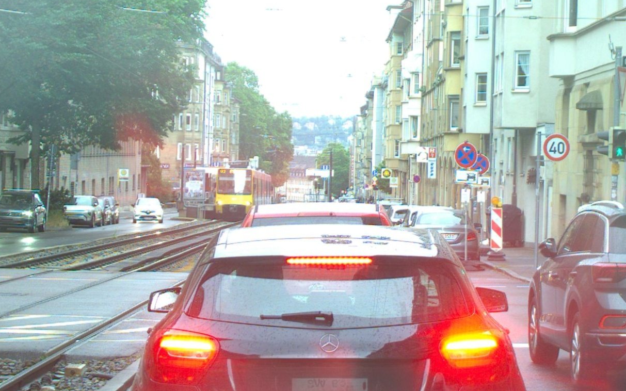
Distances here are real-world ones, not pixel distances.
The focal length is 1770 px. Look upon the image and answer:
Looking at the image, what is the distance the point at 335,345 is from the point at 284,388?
0.28 meters

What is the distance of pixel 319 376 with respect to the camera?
24.2 ft

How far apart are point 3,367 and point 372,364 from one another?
32.1ft

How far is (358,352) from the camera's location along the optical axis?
292 inches

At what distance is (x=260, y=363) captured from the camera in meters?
7.40

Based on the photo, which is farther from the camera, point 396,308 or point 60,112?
point 60,112

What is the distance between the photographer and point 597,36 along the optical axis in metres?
46.6

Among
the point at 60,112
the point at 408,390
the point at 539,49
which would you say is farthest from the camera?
the point at 60,112

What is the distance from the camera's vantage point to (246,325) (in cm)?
743

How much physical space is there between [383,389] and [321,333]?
0.35 meters

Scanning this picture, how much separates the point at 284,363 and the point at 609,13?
38.9 meters

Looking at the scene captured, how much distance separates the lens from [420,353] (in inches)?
291

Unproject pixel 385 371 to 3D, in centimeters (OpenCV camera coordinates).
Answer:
(30, 73, 738)

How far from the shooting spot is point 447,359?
293 inches

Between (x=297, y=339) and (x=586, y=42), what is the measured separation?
1629 inches

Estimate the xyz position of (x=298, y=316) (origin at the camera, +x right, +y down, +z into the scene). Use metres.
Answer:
(-0.06, 0.51, 7.53)

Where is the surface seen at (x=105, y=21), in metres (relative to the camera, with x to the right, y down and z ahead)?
(-6.83, -5.70, 58.62)

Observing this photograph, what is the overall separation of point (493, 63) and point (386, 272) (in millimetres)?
65573

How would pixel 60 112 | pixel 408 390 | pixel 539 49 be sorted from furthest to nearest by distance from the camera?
pixel 60 112 → pixel 539 49 → pixel 408 390

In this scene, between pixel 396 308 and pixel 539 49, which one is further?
pixel 539 49

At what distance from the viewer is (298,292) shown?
748cm

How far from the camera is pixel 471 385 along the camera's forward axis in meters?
7.42
